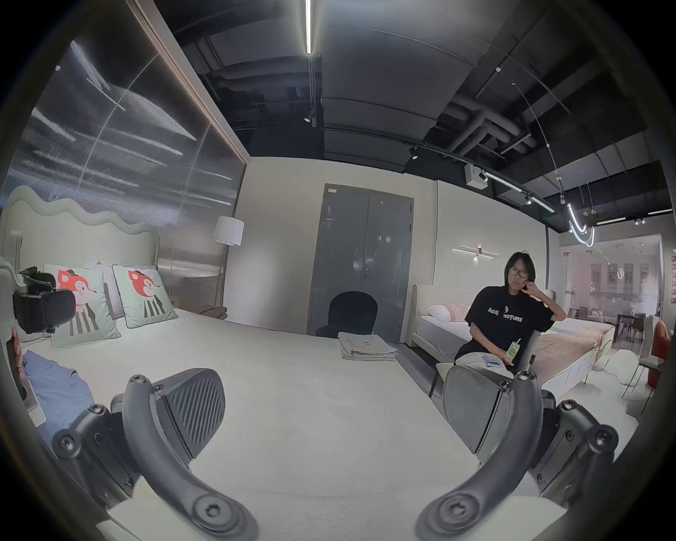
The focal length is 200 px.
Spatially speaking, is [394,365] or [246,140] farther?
[246,140]

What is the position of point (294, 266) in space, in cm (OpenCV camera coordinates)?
(-64.5, -8.3, 290.0)

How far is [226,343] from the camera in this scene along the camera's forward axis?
2.992 ft

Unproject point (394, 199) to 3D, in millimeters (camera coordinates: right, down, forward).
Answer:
(906, -1158, 3015)

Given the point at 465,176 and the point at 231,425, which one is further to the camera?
the point at 465,176

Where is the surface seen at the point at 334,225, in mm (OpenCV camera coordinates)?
(-55, -702, 2966)

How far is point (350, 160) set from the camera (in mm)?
2910

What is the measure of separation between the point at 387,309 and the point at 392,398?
95.58 inches

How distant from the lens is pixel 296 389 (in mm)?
638

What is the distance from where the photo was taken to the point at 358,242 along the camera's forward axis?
2.980 m

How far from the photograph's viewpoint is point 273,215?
2910 millimetres

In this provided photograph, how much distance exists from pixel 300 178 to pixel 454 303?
10.311ft

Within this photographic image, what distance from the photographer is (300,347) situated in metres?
1.061

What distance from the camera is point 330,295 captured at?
2948 mm

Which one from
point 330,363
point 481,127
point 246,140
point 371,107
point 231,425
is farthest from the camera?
point 246,140

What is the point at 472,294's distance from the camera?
2843 millimetres

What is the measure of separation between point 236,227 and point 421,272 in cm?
272.5

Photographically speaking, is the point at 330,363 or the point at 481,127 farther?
the point at 481,127

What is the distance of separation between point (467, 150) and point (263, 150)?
12.009 ft

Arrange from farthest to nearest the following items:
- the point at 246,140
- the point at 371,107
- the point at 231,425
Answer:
the point at 246,140 → the point at 371,107 → the point at 231,425

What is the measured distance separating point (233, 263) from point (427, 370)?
3088 millimetres

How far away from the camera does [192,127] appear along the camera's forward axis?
4.552 ft

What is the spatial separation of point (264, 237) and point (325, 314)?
1479 mm
